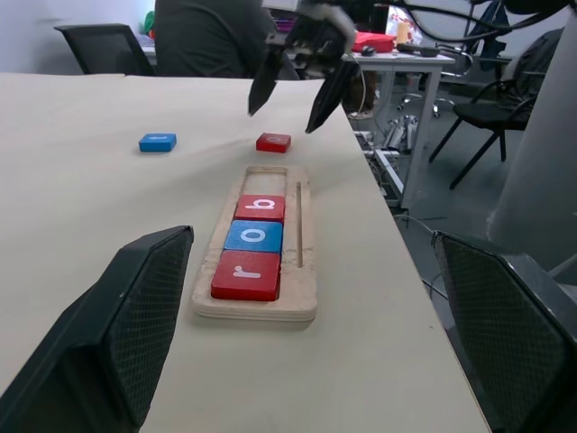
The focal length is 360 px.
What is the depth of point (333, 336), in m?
0.168
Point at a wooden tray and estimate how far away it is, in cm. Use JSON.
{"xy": [295, 306], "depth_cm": 16.8}
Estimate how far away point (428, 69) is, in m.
1.296
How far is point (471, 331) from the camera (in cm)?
8.2
